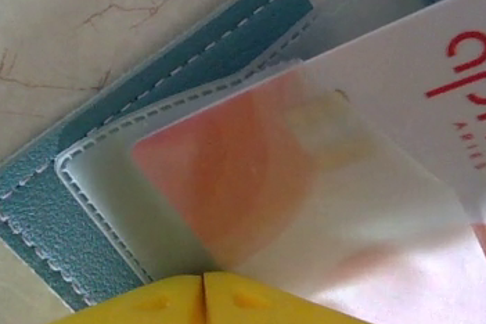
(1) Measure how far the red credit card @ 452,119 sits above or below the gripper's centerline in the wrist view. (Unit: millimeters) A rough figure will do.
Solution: A correction of 36 mm up.
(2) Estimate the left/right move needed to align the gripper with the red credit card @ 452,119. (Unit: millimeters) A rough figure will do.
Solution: Around 35 mm right.
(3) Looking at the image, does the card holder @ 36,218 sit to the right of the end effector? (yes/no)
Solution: no
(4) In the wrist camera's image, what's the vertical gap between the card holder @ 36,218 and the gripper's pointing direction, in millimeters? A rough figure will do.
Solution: The card holder @ 36,218 is 19 mm up.
